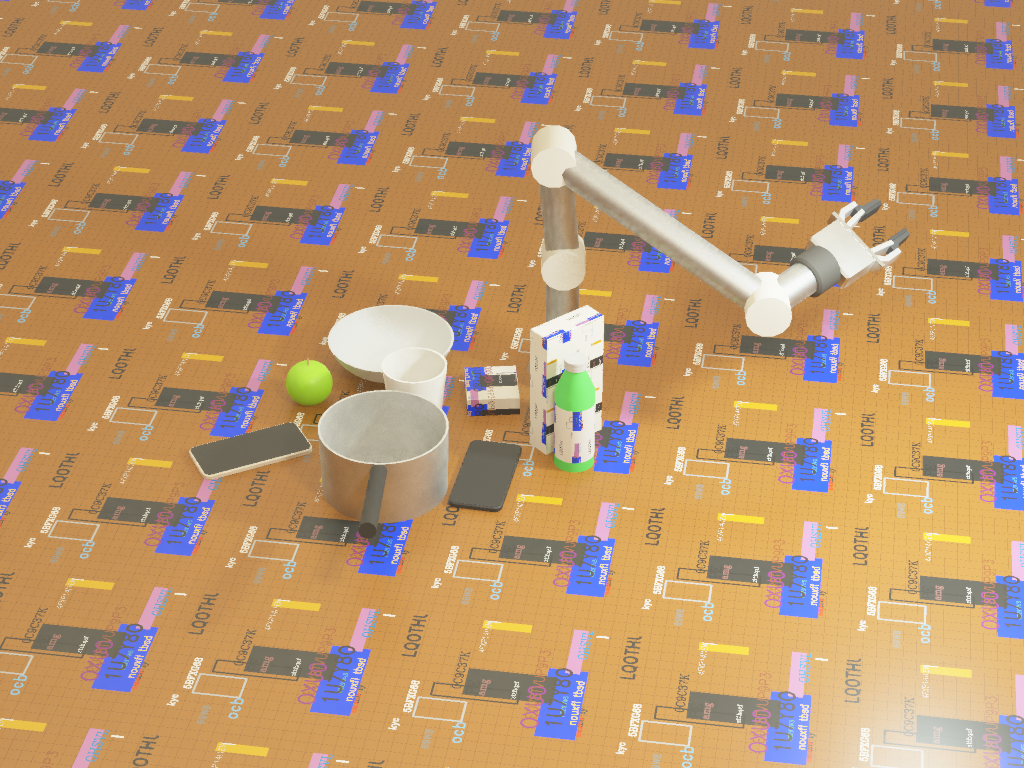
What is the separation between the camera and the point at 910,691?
9.032 feet

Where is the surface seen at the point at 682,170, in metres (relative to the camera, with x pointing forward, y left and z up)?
(3.821, -0.278, 0.348)

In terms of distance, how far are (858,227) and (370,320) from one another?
0.813 m

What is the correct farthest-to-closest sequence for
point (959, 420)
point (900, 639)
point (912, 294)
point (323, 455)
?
point (912, 294), point (959, 420), point (323, 455), point (900, 639)

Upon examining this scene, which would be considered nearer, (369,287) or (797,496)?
(797,496)

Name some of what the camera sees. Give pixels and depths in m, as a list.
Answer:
- box (491, 391): 3.230 m
- bowl (386, 335): 3.378 m

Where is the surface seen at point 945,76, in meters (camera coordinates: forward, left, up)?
(4.108, -0.759, 0.538)

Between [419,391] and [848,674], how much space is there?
0.705 m

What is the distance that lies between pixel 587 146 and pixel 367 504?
3.926 feet

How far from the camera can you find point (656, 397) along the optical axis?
3.268 m

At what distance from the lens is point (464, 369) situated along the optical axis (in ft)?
10.752

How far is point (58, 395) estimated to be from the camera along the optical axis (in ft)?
10.737

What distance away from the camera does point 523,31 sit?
13.982 feet

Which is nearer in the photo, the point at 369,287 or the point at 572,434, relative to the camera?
the point at 572,434

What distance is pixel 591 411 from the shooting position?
10.097ft

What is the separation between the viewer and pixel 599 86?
4.076 m

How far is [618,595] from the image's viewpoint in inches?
114.27

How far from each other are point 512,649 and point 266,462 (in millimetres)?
501
